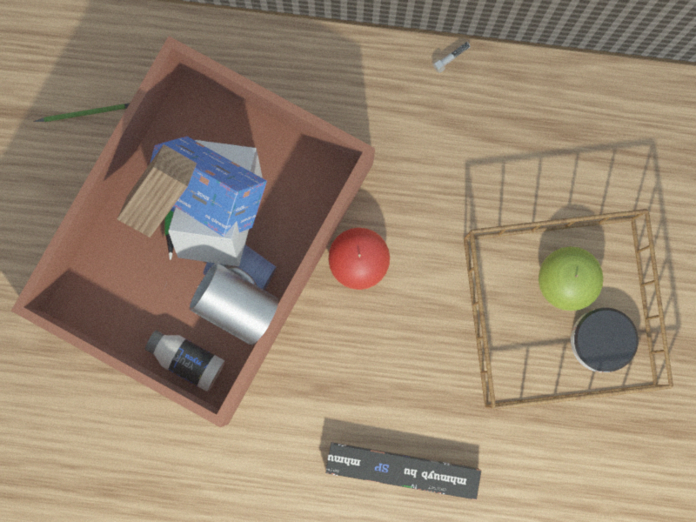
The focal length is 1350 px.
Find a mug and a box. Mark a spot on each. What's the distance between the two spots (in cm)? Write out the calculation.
Mug: at (234, 302), depth ≈ 166.1 cm
Box: at (217, 189), depth ≈ 165.9 cm
Difference across the image ≈ 14.0 cm
Depth difference = 166.1 − 165.9 = 0.2 cm
Distance = √(difference across the image² + depth difference²) = √(14.0² + 0.2²) = 14.0 cm
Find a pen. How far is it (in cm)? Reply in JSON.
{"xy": [83, 113], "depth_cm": 182.7}
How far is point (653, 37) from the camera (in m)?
2.410
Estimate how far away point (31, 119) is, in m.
1.833
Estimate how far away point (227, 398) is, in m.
1.681
